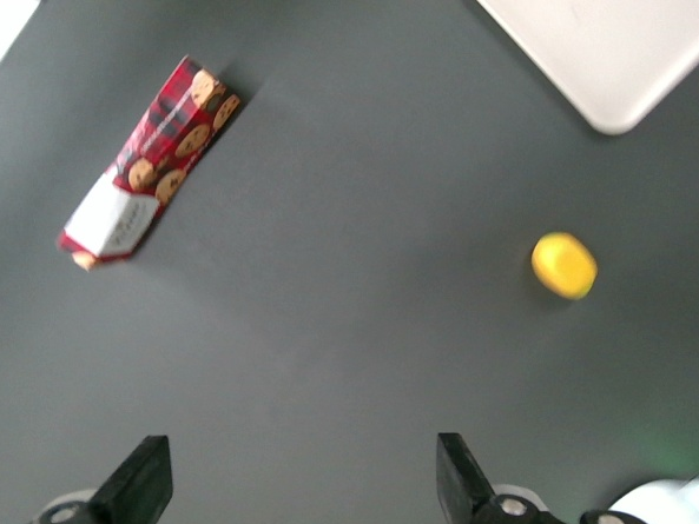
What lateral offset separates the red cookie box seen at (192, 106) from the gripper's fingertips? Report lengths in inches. 4.8in left
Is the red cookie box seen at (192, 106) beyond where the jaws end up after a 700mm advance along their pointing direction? No
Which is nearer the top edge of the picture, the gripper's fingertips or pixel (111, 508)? The gripper's fingertips
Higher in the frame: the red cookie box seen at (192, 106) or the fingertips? The red cookie box seen at (192, 106)
